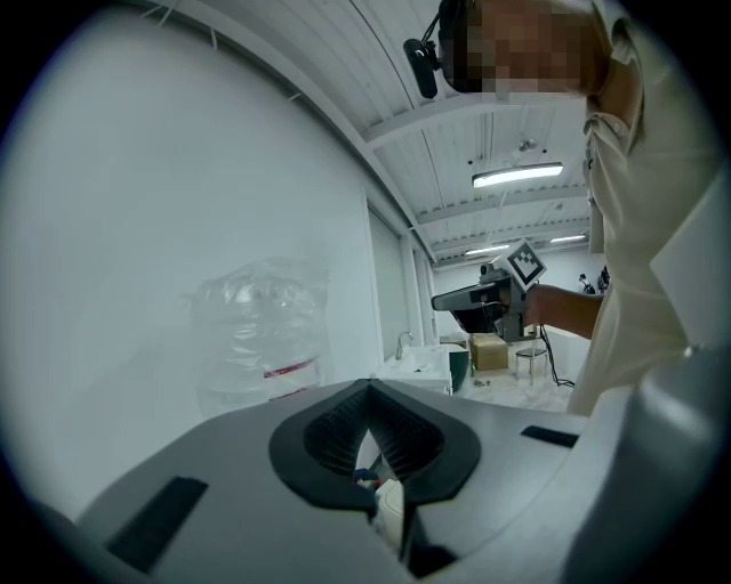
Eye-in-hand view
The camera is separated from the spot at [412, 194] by 8.1 ft.
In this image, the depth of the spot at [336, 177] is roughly 3.7 ft.
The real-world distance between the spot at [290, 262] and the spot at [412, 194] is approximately 9.1 ft.
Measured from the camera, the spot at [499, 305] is 0.8 ft away.
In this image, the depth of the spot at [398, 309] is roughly 8.1 ft.
